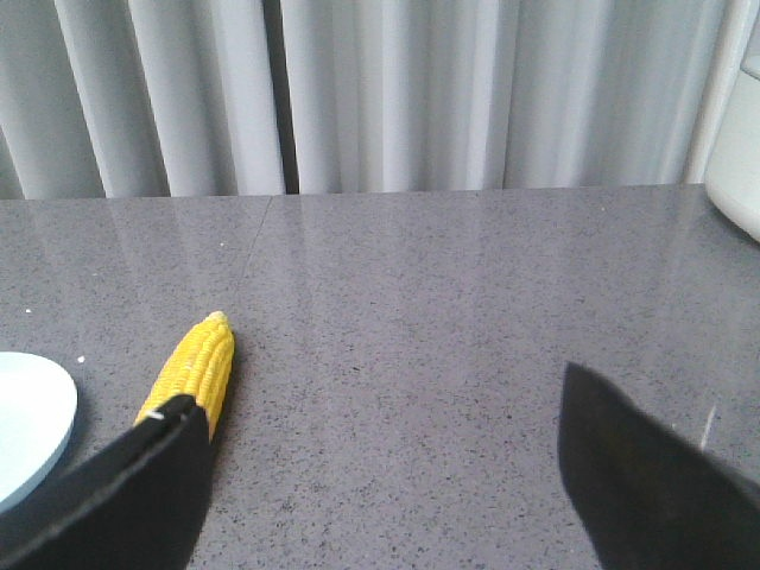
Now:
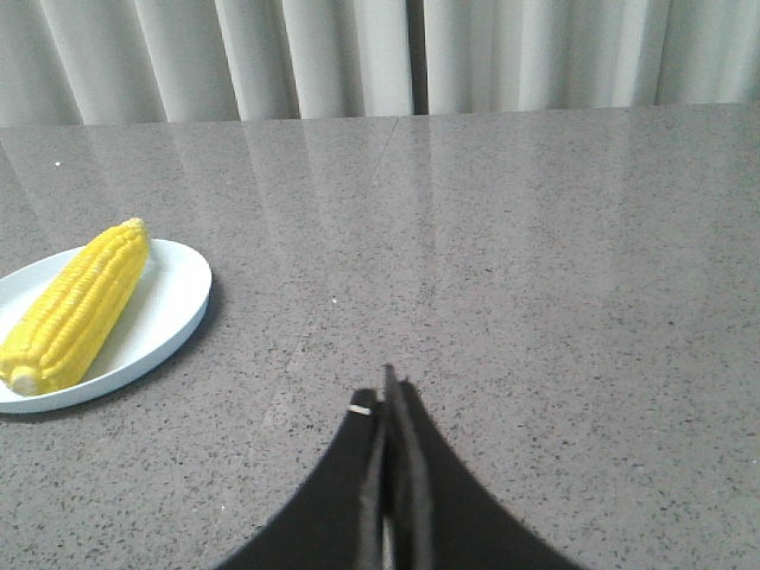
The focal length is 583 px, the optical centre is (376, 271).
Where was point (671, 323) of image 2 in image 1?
[510, 417]
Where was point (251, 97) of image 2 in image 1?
[118, 175]
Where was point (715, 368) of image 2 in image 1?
[544, 461]
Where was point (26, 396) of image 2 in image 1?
out of view
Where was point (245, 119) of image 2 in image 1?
[111, 196]
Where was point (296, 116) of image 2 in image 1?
[166, 193]
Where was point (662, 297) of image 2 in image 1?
[502, 391]
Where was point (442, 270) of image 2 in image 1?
[313, 370]
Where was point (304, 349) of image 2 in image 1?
hidden
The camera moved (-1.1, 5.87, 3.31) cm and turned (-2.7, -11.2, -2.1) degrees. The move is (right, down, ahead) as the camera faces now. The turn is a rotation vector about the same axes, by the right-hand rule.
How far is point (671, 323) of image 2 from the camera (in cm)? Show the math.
In image 1: (510, 417)
Lens distortion: small
With the camera's turn undone = (510, 417) rotated by (2.7, 11.2, 2.1) degrees = (630, 404)
Disparity in y = 404 - 323 = 81 px
Pixels from centre = 404 - 271 = 133 px
Depth = (focal length × move down - pixels from centre × move ahead) / disparity = (583 × 5.87 - 133 × 3.31) / 81 = (3422.21 - 440.23) / 81 = 2981.98 / 81 = 36.8 cm
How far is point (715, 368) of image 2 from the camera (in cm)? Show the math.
In image 1: (544, 461)
Lens distortion: small
With the camera's turn undone = (544, 461) rotated by (2.7, 11.2, 2.1) degrees = (666, 453)
Disparity in y = 453 - 368 = 85 px
Pixels from centre = 453 - 271 = 182 px
Depth = (focal length × move down - pixels from centre × move ahead) / disparity = (583 × 5.87 - 182 × 3.31) / 85 = (3422.21 - 602.42) / 85 = 2819.79 / 85 = 33.2 cm
